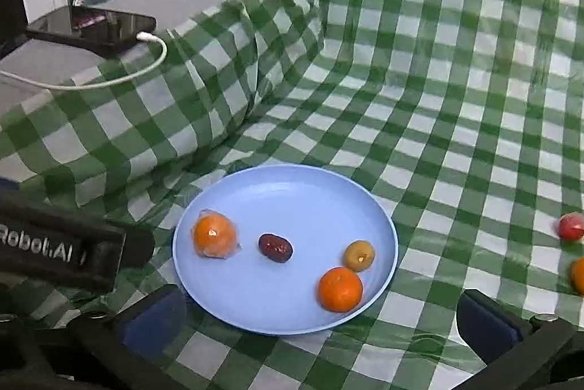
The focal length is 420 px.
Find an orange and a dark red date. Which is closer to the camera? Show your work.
Orange: at (339, 289), depth: about 32.7 cm
Dark red date: at (274, 246), depth: about 36.6 cm
Compare the depths: 32.7 < 36.6
Closer: orange
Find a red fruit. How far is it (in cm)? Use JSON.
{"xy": [573, 226], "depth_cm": 39.4}
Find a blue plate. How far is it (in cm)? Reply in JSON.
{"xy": [292, 181], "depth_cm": 43.8}
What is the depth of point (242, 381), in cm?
28.8
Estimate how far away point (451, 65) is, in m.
0.596
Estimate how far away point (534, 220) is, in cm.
42.4
